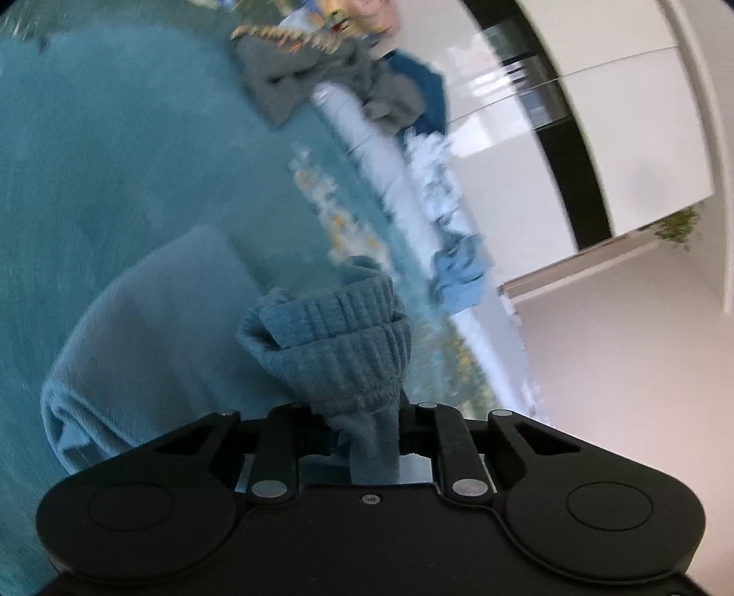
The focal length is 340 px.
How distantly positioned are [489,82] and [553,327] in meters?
2.290

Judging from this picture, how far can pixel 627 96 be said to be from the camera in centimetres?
121.7

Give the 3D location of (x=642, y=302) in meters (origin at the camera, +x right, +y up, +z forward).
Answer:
(2.401, 0.025, 2.341)

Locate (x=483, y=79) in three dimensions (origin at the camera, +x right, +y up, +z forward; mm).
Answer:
(564, 1155, 1400)

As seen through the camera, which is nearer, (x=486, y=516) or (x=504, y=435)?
(x=486, y=516)

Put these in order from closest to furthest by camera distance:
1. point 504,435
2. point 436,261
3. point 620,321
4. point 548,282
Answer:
point 504,435 < point 436,261 < point 620,321 < point 548,282

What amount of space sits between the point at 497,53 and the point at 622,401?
232.0 cm

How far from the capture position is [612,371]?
2.097m

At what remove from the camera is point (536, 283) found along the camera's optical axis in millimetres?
3438

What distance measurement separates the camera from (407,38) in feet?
4.361

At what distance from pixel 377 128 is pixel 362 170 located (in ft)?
0.265

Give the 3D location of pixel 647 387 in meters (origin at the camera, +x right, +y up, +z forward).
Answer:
(1.943, -0.577, 1.792)

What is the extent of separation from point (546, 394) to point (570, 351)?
1.552 feet

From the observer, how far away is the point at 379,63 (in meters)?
0.484

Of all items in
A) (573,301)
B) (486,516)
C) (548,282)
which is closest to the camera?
(486,516)

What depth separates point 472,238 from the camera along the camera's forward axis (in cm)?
71.9

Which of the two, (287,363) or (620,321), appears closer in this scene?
(287,363)

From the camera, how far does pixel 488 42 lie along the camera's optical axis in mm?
1273

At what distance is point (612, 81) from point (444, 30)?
3.148ft

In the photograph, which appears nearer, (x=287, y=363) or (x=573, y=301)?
(x=287, y=363)

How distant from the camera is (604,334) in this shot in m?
2.410

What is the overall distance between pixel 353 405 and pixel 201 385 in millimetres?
81

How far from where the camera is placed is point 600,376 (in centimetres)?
214.3
